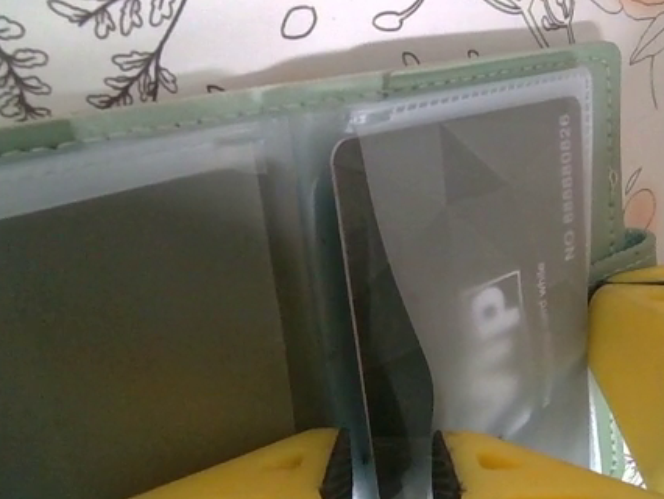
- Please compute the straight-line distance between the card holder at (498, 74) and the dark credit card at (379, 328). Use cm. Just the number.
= 4.7
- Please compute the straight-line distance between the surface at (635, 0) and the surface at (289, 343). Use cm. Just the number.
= 10.6
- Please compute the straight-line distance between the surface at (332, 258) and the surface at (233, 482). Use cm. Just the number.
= 3.2
